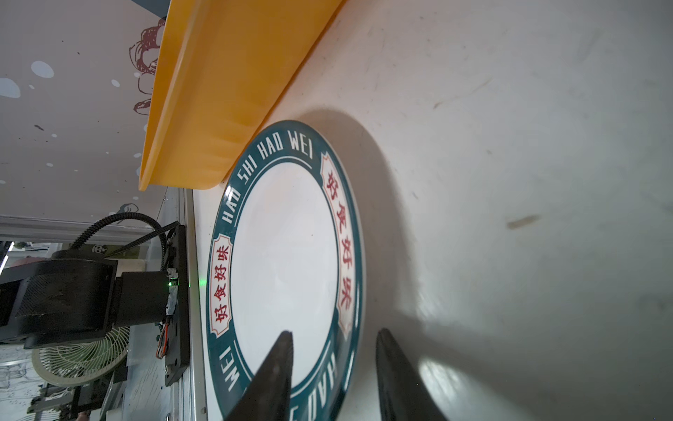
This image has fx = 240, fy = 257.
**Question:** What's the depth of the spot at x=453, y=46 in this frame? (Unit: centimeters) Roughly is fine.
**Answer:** 9 cm.

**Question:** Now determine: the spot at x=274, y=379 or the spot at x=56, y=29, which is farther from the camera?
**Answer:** The spot at x=56, y=29.

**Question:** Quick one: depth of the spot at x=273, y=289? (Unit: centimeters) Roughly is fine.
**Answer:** 16 cm.

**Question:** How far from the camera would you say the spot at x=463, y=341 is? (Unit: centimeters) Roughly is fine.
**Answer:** 8 cm.

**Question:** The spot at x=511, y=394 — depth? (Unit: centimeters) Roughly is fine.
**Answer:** 7 cm.

